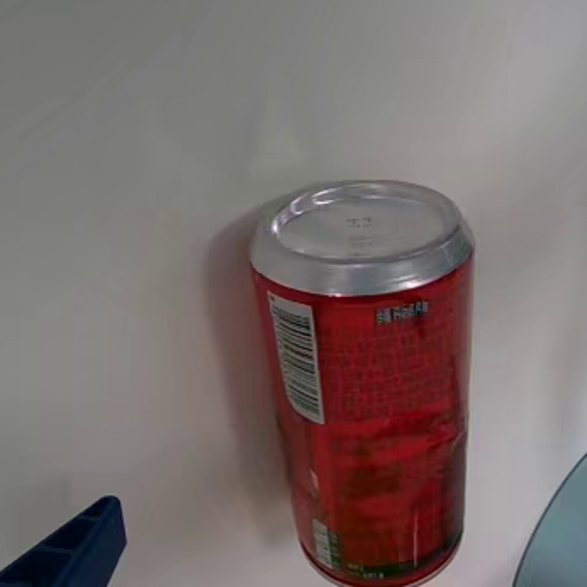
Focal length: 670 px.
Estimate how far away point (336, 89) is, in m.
0.167
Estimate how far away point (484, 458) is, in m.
0.307
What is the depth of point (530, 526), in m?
0.384
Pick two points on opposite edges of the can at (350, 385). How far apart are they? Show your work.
Physical size ≈ 4.8 cm
Opposite edges: (273, 385), (467, 385)
Size in pixels = 467 − 273 = 194 px
